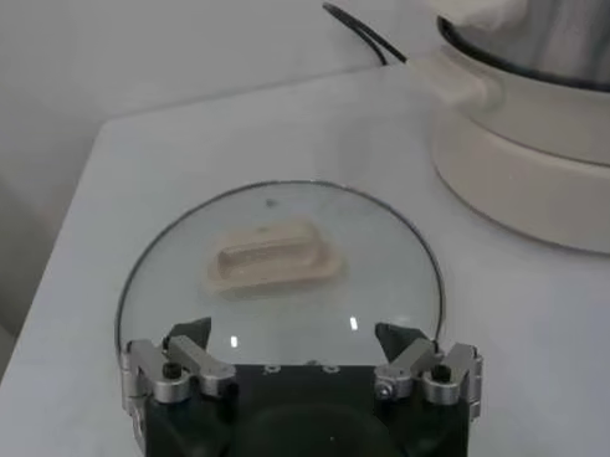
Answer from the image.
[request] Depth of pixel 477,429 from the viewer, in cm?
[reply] Pixel 477,429 sits about 28 centimeters away.
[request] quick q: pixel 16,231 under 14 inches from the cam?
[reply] no
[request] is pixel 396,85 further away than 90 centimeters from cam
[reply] no
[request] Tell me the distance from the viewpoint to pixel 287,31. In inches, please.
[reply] Pixel 287,31 sits about 23 inches away.
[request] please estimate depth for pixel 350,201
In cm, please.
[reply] Maybe 43 centimeters.
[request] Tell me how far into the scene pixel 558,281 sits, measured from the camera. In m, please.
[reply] The depth is 0.35 meters.
